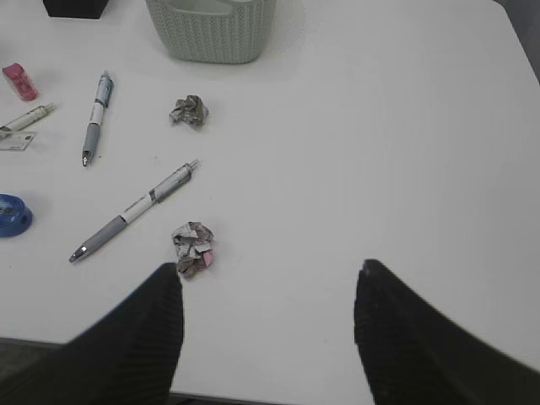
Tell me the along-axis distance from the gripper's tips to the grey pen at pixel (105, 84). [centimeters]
about 40.0 cm
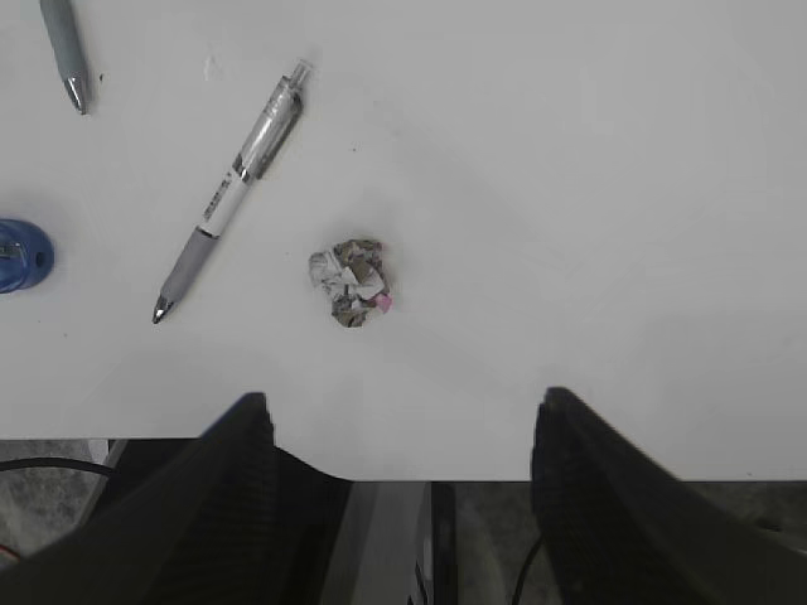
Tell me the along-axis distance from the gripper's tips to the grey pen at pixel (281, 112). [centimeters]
about 20.2 cm
